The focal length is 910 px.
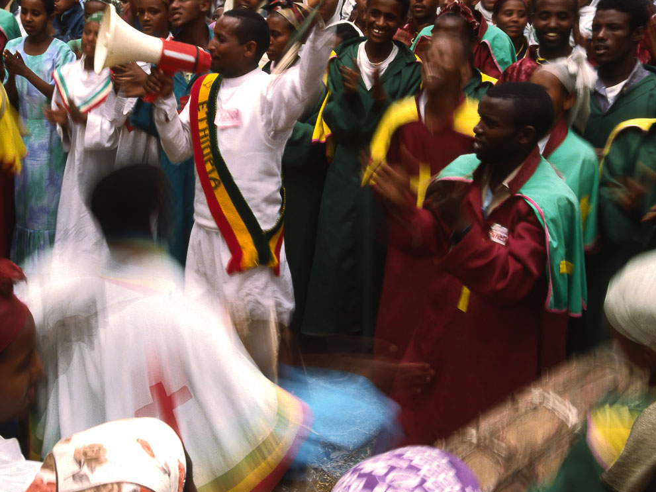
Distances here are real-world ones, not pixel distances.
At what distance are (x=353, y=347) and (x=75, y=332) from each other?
3549 mm

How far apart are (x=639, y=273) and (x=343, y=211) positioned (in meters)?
3.78

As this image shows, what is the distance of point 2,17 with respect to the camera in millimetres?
8089

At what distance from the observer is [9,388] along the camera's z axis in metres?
2.15

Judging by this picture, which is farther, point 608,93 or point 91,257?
point 608,93

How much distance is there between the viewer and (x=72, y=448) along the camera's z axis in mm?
1715

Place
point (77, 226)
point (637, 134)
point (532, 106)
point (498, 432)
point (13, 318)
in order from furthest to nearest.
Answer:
point (77, 226) > point (637, 134) > point (532, 106) > point (498, 432) > point (13, 318)

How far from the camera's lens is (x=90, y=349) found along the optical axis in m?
2.83

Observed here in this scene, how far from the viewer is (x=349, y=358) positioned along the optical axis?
480cm

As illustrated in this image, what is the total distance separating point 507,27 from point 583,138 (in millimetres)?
2385

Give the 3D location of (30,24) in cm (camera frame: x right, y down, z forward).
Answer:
(-227, -169, 691)

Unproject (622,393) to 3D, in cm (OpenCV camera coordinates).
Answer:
(77, 39, 241)

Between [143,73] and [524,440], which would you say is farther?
[143,73]

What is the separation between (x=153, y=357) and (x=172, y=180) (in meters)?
3.52

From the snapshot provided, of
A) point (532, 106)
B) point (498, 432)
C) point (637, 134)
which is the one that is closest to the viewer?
point (498, 432)

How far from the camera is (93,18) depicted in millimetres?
5953

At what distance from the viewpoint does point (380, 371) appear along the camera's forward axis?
387 centimetres

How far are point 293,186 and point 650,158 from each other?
2633mm

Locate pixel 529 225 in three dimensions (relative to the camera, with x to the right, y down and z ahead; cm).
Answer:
(78, -8, 358)

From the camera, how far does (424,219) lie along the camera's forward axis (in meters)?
3.83

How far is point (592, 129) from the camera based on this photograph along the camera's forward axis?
5416 mm

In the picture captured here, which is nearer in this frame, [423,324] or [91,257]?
[91,257]

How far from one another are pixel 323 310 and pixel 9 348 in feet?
13.5
